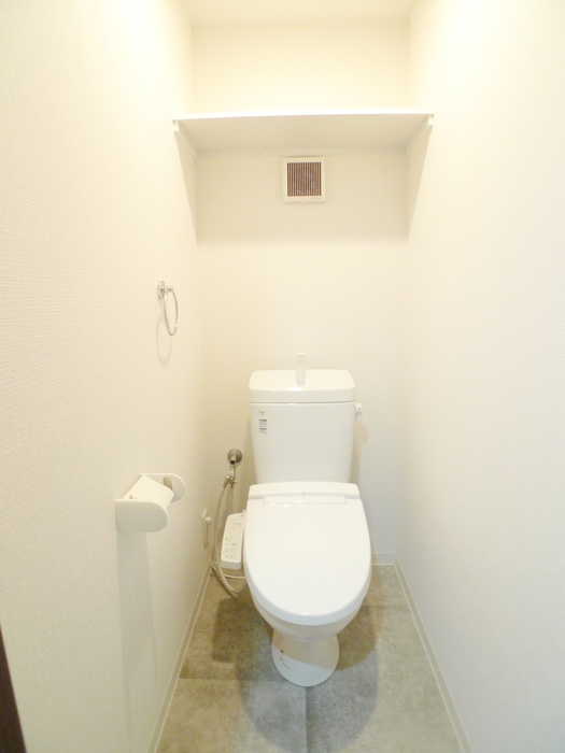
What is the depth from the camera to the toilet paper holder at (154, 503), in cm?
115.9
